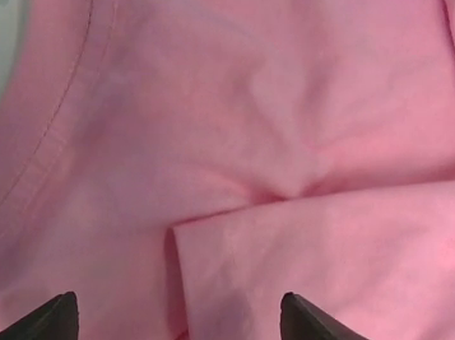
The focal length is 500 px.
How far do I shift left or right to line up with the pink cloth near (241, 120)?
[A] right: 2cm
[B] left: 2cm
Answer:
A
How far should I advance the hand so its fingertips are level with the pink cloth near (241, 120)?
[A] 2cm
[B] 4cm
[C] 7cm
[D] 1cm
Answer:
C
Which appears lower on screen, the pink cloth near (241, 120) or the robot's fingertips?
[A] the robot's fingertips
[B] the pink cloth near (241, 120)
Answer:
A
